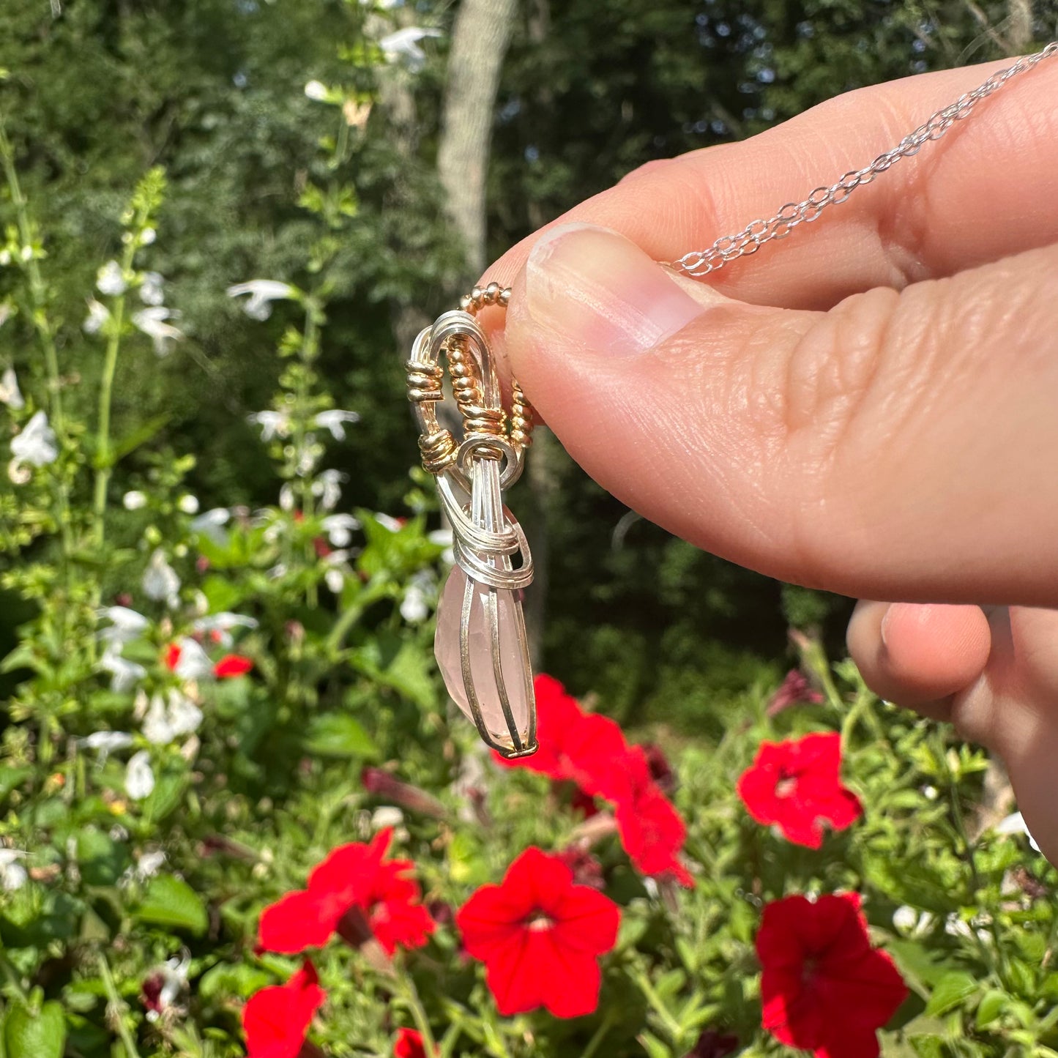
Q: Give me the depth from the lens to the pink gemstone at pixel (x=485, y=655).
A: 12.7 centimeters.
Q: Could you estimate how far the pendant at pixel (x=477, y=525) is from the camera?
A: 12.8 centimeters.
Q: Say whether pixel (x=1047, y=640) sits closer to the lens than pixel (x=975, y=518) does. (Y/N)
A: N.
